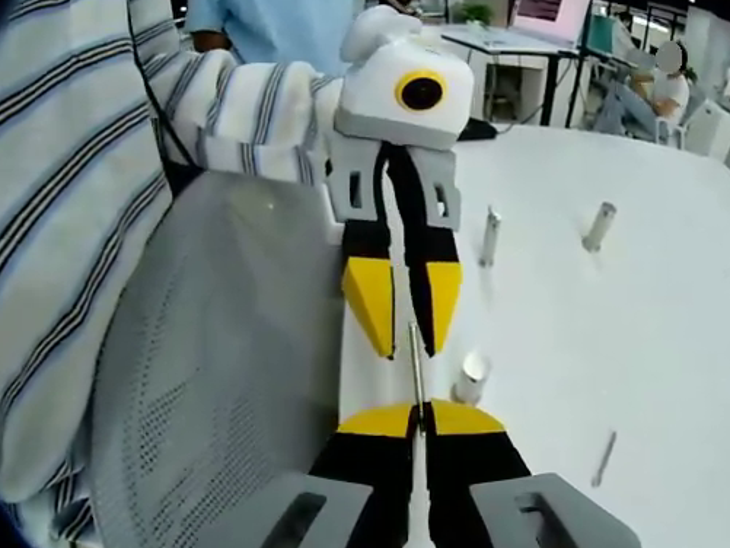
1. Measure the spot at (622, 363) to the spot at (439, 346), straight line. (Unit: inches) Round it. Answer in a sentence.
The straight-line distance between the spot at (622, 363) and the spot at (439, 346) is 9 inches.
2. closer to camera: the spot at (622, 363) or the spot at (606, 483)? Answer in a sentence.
Between the spot at (606, 483) and the spot at (622, 363), the nearer to the camera turns out to be the spot at (606, 483).
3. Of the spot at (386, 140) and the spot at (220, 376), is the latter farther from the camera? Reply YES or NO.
YES
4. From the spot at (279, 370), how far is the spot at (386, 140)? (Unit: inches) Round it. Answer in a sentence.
The straight-line distance between the spot at (279, 370) and the spot at (386, 140) is 8 inches.
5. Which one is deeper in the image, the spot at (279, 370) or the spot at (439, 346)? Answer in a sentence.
Out of the spot at (439, 346) and the spot at (279, 370), the one further from the camera is the spot at (279, 370).
